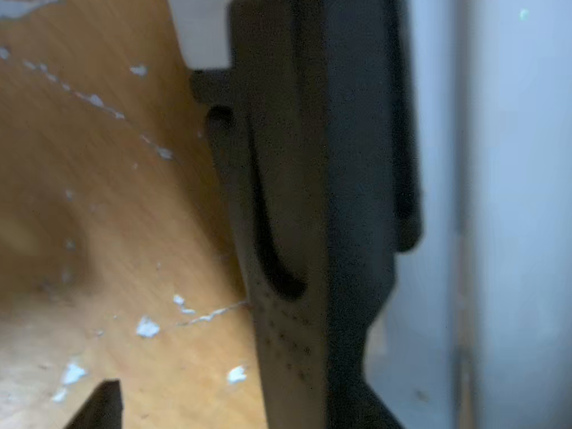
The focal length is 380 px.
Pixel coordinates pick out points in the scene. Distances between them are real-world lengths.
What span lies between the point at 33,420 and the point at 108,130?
8.4cm

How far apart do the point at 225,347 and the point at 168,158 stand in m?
0.08

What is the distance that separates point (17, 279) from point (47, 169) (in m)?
0.03

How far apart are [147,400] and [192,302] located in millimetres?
35

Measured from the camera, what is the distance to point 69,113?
9.0 centimetres

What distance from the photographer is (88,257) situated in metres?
0.10

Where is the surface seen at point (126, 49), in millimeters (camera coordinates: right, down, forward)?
(-45, -43, 97)

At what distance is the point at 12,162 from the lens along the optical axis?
0.276ft

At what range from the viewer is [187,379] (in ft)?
0.47

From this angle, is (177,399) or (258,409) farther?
(258,409)

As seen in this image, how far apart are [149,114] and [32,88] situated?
3.2 cm

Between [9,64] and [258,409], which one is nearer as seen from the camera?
[9,64]

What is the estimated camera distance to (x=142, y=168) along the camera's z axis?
10.9cm

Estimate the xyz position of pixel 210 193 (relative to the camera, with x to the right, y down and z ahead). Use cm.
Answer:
(-2.7, -0.7, 12.8)

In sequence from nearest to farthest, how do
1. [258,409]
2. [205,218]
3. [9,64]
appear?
[9,64], [205,218], [258,409]

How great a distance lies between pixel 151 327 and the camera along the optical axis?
0.415ft

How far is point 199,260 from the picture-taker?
0.13 meters

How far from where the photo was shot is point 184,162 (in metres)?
0.12

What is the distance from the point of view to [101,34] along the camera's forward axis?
91 mm

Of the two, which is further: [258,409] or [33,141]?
[258,409]

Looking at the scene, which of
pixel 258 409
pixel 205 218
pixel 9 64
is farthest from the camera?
pixel 258 409

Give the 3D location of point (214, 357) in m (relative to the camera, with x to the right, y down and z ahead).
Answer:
(-0.029, 0.052, 0.151)

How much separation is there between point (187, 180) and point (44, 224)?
0.04 meters
